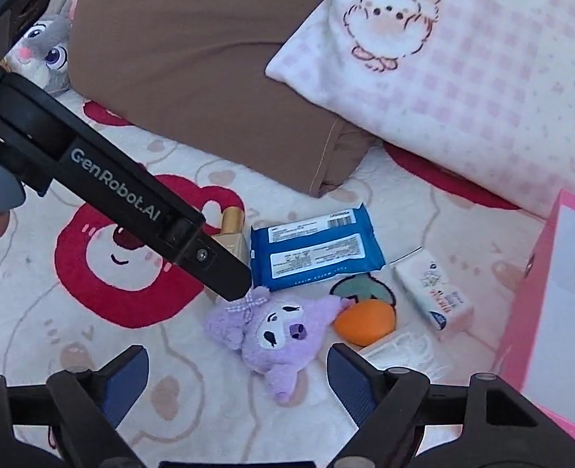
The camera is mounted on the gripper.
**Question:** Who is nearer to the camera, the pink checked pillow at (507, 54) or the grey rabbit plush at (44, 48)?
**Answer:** the pink checked pillow

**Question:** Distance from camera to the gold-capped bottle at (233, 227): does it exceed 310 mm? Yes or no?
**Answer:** yes

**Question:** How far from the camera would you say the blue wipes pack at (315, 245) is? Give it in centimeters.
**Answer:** 39.1 cm

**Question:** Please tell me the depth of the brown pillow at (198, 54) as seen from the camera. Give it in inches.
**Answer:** 20.0 in

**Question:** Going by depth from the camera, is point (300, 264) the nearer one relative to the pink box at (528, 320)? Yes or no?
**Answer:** no

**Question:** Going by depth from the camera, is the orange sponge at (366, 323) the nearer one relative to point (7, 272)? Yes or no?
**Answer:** yes

